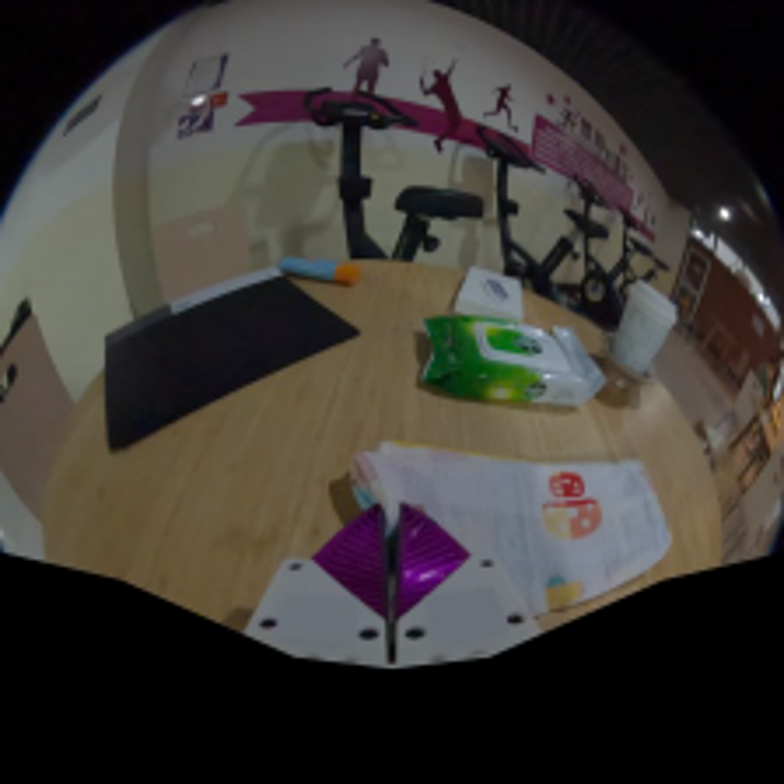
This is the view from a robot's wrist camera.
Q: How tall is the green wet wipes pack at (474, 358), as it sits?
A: I'd say 4.7 cm.
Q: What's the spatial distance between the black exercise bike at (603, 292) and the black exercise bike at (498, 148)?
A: 185.9 cm
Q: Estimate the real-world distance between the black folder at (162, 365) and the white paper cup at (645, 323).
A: 60.8 cm
